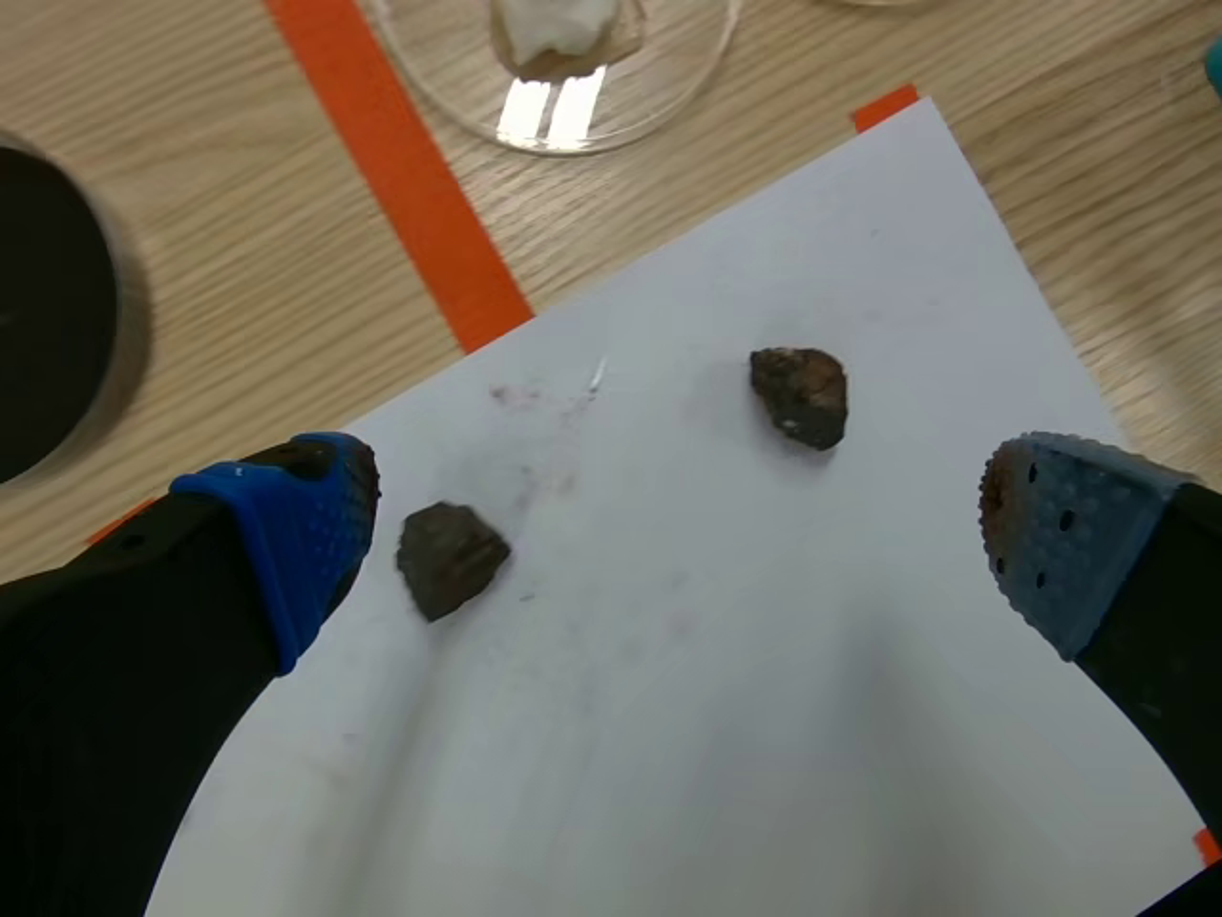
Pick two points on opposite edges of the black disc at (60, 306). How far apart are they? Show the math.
Actual size ≈ 6.7 cm
Opposite edges: (60, 169), (60, 444)
Size in the image = 444 - 169 = 275 px
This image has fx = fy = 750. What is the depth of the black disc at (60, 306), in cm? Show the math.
Distance from the camera = focal length * actual size / size in the image = 750 * 6.7 / 275 = 18.3 cm
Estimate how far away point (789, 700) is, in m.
0.188
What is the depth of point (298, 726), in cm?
18.1
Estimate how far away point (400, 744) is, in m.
0.182
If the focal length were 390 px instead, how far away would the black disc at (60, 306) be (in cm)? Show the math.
Distance from the camera = focal length * actual size / size in the image = 390 * 6.7 / 275 = 9.5 cm
